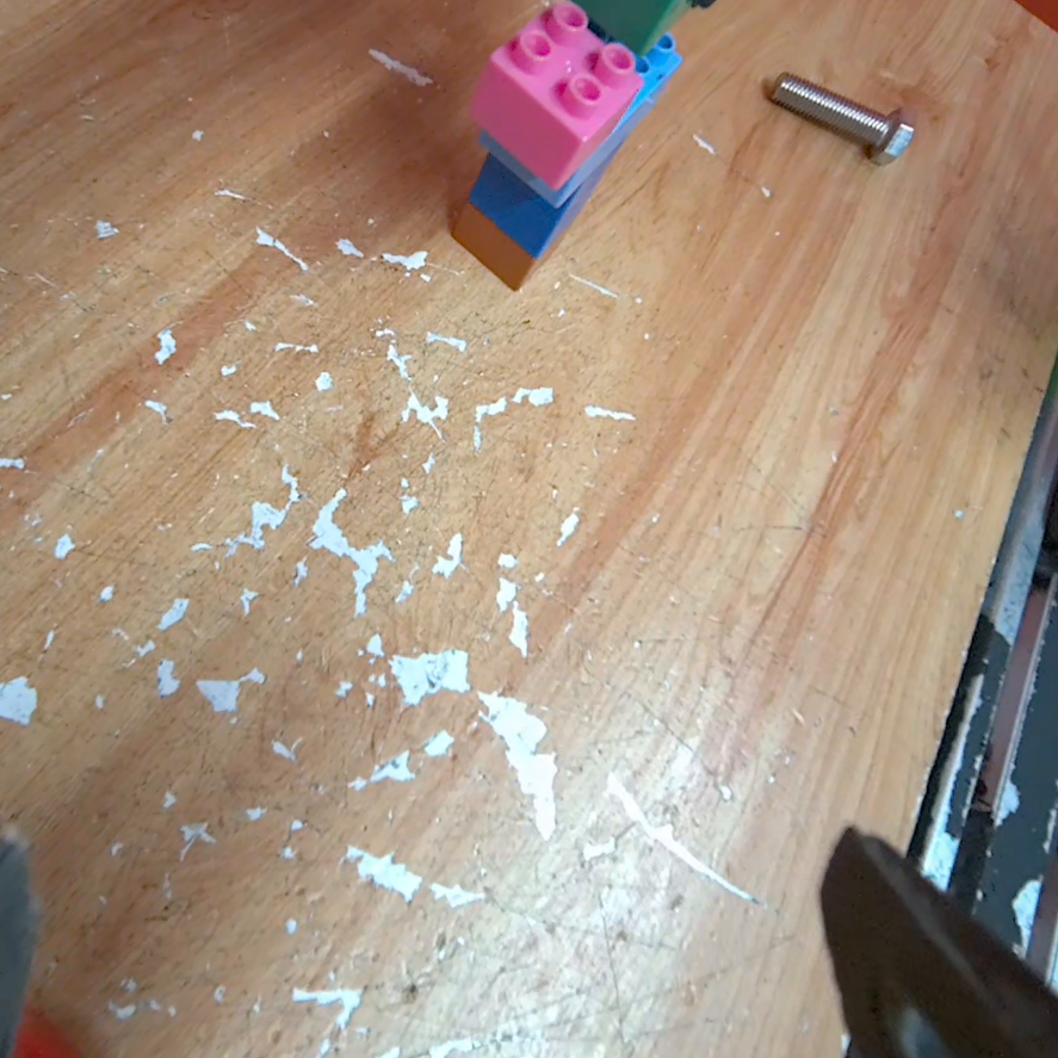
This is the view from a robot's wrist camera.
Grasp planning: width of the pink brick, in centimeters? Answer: 3.4
